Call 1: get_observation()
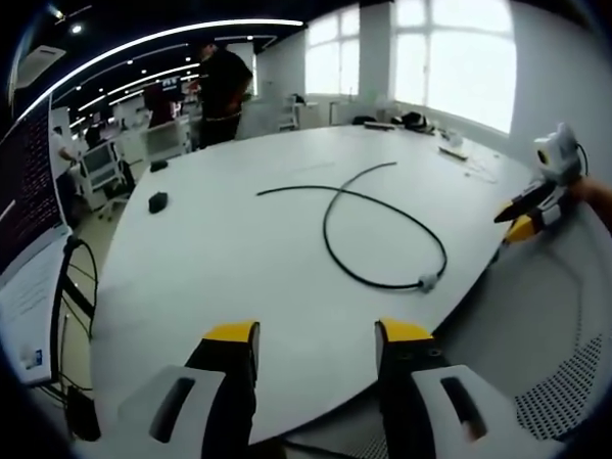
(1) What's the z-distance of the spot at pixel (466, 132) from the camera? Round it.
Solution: The depth is 1.6 m.
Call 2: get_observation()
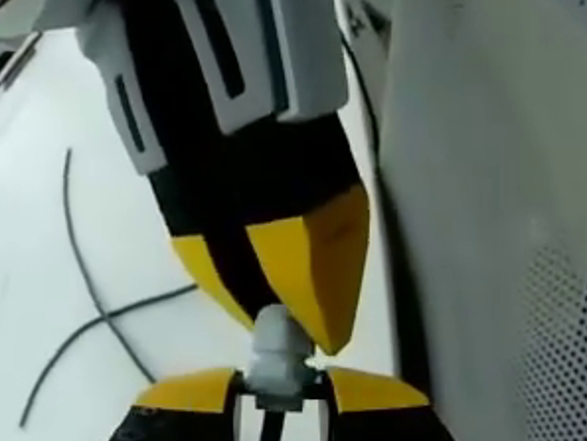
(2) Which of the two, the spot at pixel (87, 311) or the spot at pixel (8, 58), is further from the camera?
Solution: Probably the spot at pixel (8, 58).
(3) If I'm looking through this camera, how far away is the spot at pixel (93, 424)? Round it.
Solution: Maybe 0.3 m.
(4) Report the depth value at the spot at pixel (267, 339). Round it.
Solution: About 0.1 m.
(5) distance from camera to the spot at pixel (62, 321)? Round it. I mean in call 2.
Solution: Close to 0.4 m.
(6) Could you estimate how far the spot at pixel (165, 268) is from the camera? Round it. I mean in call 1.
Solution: 0.3 m from the camera.
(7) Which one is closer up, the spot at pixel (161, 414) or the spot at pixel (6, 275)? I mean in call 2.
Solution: the spot at pixel (161, 414)
